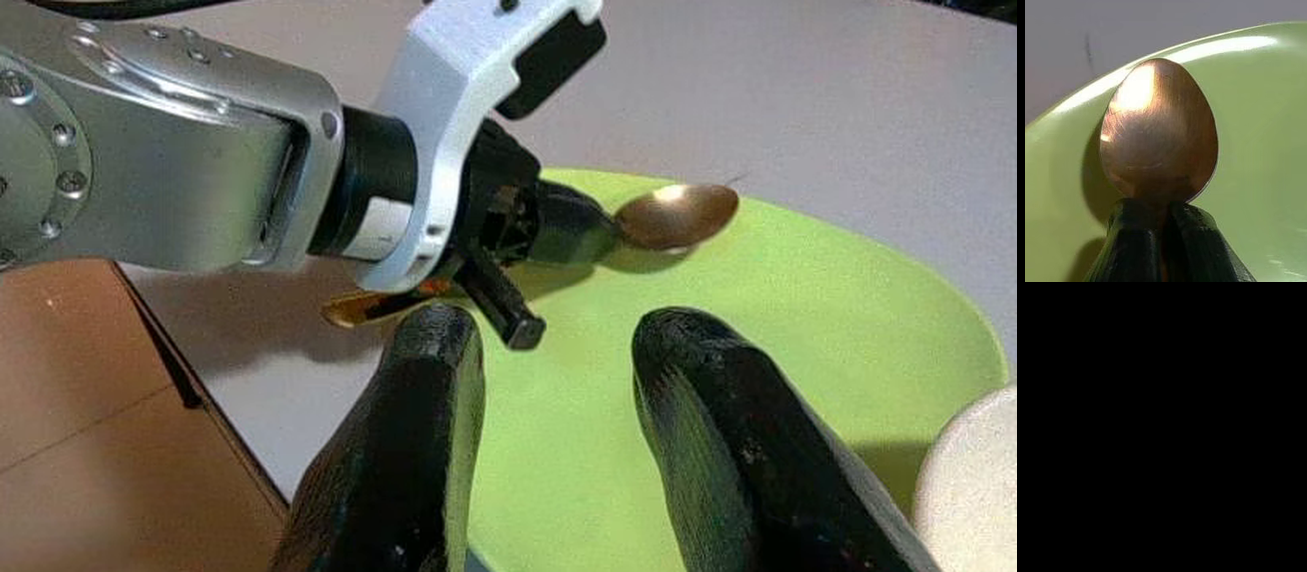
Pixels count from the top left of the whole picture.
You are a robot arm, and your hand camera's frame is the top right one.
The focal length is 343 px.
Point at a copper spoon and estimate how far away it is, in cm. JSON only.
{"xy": [1159, 130], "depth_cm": 11.7}
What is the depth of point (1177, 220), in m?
0.09
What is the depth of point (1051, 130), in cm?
12.8
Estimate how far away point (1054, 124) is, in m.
0.13
